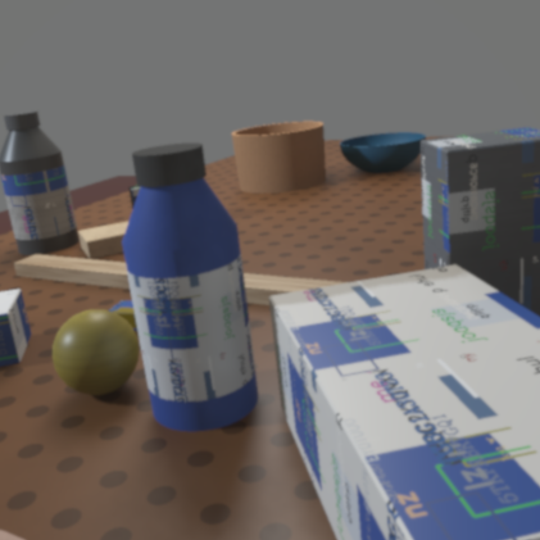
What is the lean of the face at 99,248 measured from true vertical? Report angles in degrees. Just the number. 0
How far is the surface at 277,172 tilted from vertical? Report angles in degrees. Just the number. 2
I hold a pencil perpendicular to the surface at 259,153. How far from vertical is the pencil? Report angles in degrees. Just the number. 88
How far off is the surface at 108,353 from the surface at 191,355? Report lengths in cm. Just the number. 6
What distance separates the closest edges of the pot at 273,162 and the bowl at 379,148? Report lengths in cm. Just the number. 2
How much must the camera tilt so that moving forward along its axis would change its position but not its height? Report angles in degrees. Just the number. 19
